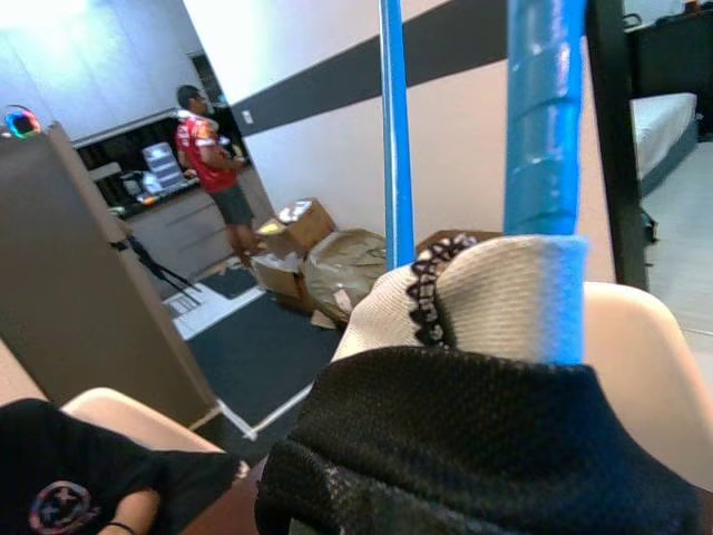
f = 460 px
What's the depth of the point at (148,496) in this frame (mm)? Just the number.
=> 813
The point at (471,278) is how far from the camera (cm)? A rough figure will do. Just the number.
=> 7
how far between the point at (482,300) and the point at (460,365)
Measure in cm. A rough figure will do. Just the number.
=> 1
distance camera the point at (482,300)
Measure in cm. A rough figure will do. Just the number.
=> 7
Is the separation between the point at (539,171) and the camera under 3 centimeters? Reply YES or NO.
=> NO
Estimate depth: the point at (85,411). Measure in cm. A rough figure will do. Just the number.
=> 90
